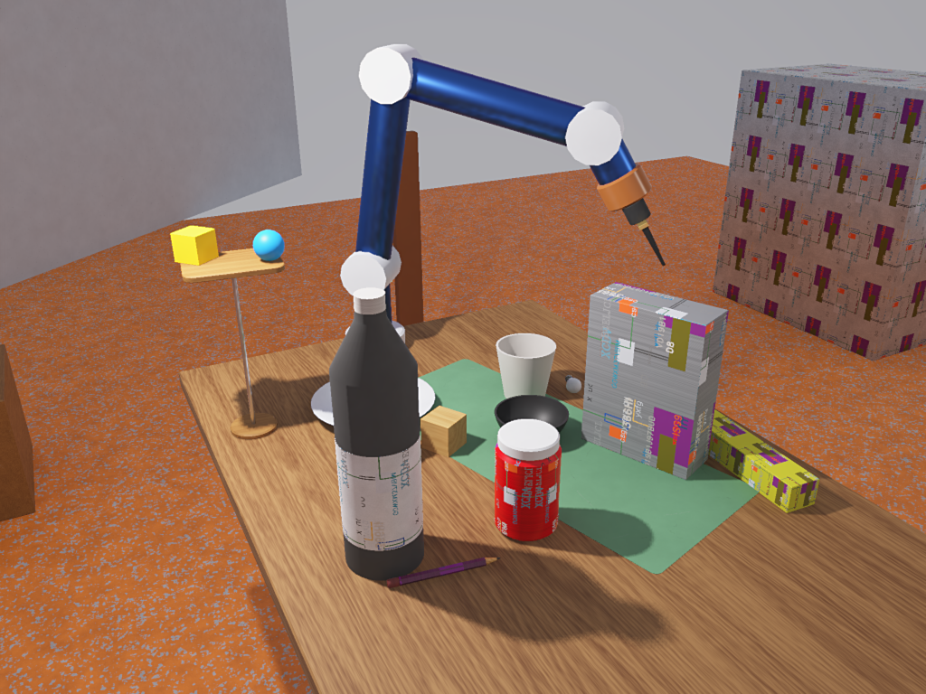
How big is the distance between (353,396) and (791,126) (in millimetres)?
3088

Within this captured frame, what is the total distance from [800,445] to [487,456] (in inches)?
74.11

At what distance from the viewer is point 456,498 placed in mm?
977

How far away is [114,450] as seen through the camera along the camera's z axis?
2602mm

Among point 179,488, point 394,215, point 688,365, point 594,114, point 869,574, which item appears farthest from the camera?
point 179,488

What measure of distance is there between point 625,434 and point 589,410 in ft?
0.194

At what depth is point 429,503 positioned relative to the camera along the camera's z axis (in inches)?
38.07

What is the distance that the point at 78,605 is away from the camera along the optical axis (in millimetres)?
1948

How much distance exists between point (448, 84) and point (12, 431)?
67.51 inches

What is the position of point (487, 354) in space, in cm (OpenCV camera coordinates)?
(4.3, 1.3, 135.6)

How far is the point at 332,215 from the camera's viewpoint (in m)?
5.250

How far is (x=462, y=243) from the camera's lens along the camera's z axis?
15.284ft

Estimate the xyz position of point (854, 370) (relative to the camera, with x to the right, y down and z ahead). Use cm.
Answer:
(153.6, 9.1, 310.0)

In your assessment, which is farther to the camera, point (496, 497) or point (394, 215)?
point (394, 215)

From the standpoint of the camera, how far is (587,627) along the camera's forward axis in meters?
0.779

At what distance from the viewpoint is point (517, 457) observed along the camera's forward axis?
85.3 cm

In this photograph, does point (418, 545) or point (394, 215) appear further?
point (394, 215)
